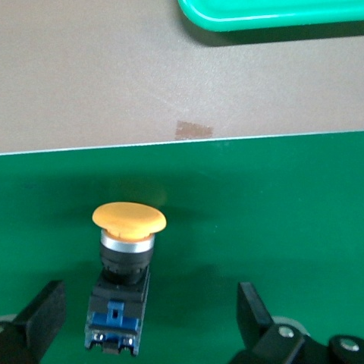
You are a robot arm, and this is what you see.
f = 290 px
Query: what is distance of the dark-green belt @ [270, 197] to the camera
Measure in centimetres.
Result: 17.6 cm
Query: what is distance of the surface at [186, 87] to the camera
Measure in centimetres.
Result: 23.2 cm
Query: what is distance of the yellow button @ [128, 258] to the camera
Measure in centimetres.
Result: 14.9 cm
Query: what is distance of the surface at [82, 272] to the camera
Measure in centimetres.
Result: 17.9 cm
